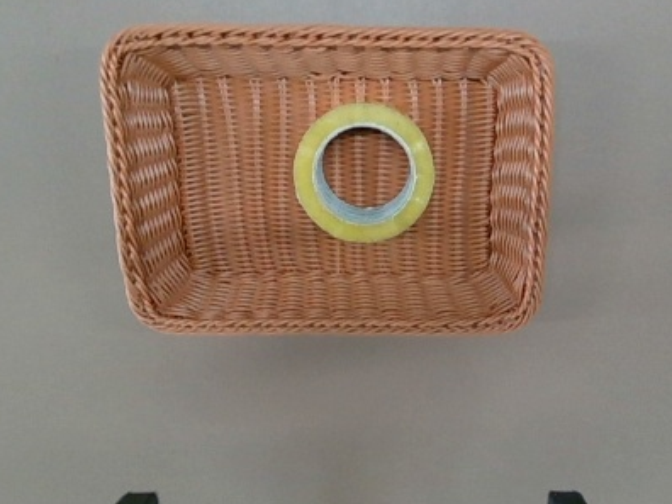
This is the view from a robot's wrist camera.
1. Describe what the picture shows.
A roll of yellowish tape sits inside a rectangular brown woven basket on a plain grey surface.
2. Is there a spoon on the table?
No, there isn't.
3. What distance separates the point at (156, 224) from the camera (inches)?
22 inches.
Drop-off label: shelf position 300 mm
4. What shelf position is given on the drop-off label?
The label gives a shelf position of 300 mm.
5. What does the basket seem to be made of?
Woven wicker or plastic strands
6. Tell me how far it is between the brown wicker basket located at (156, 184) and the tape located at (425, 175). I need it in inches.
9 inches.
